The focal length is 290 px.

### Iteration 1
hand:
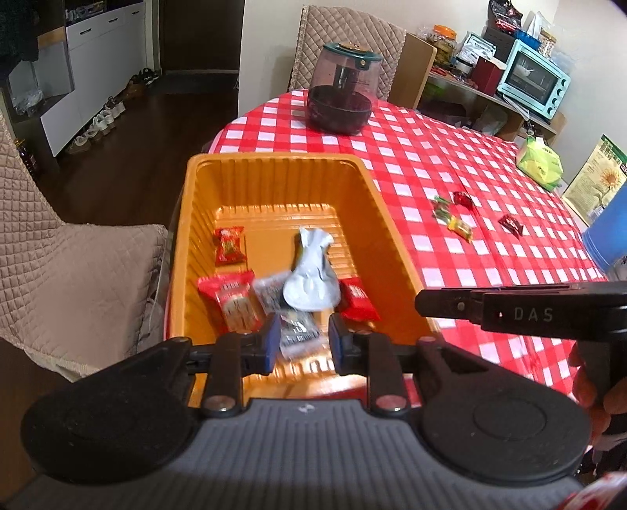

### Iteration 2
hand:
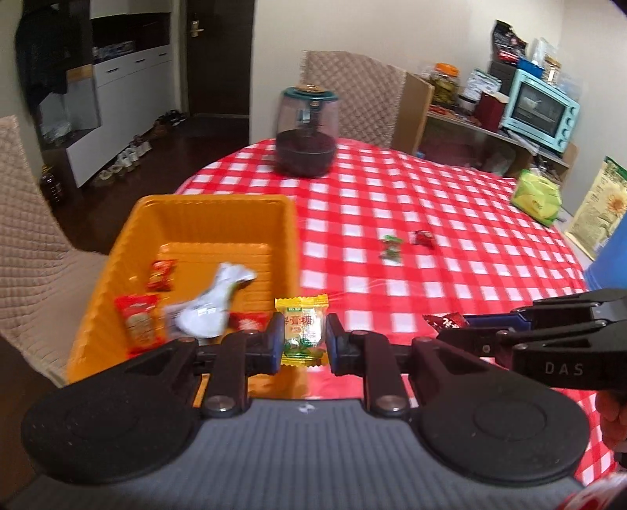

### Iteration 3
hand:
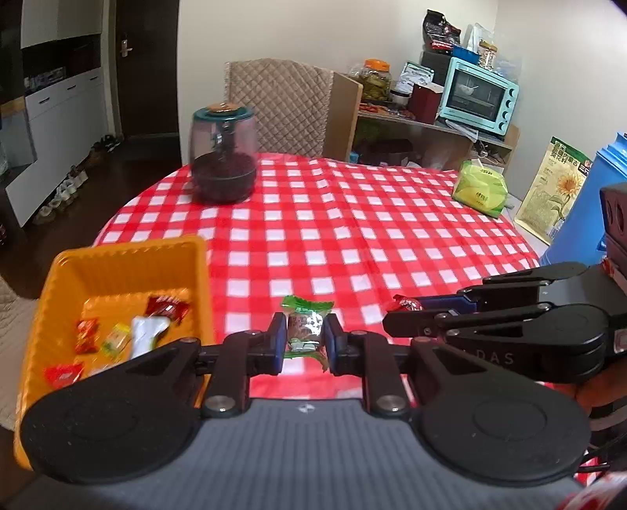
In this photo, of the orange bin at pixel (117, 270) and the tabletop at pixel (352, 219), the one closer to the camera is the orange bin.
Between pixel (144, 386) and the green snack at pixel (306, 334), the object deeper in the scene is the green snack at pixel (306, 334).
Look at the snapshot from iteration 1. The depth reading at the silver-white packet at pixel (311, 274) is 11.2 inches.
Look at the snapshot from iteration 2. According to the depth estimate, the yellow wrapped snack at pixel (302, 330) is 5.8 inches from the camera.
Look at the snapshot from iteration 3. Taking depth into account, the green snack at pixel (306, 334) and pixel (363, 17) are 57.9 inches apart.
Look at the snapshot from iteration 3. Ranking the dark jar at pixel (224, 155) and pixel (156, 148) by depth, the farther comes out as pixel (156, 148).
